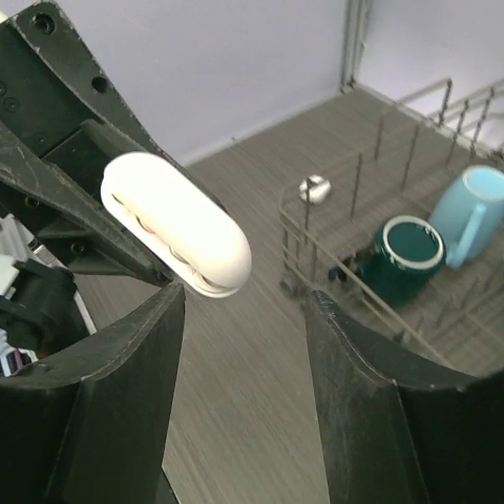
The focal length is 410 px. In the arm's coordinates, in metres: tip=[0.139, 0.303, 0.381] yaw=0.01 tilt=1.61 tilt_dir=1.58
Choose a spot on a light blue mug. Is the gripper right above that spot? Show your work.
Light blue mug: pixel (469, 214)
Where the gripper would land: (242, 301)
Offset right in the image ≈ 0.245 m
Offset up in the image ≈ 0.284 m
Image right, in the arm's axes = (cos(yaw), sin(yaw)) = (cos(0.01), sin(0.01)) = (1.000, 0.010)
Image up, in the arm's axes = (-sin(yaw), cos(yaw)) = (-0.010, 1.000)
Move = offset right × image right + offset up × image up = 0.245 × (1.000, 0.010) + 0.284 × (-0.010, 1.000) = (0.242, 0.286) m
Goal = tip + move = (0.139, 0.303) + (0.242, 0.286) = (0.381, 0.589) m
Distance to move = √(0.242² + 0.286²) = 0.375 m
Lined up (within 0.02 m)? 0.375 ≥ 0.02, so no
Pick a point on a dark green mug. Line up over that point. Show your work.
Dark green mug: pixel (406, 254)
Where the gripper would land: (242, 301)
Offset right in the image ≈ 0.152 m
Offset up in the image ≈ 0.219 m
Image right, in the arm's axes = (cos(yaw), sin(yaw)) = (cos(0.01), sin(0.01)) = (1.000, 0.010)
Image up, in the arm's axes = (-sin(yaw), cos(yaw)) = (-0.010, 1.000)
Move = offset right × image right + offset up × image up = 0.152 × (1.000, 0.010) + 0.219 × (-0.010, 1.000) = (0.150, 0.221) m
Goal = tip + move = (0.139, 0.303) + (0.150, 0.221) = (0.289, 0.524) m
Distance to move = √(0.150² + 0.221²) = 0.267 m
Lined up before moving (within 0.02 m)? 0.267 ≥ 0.02, so no
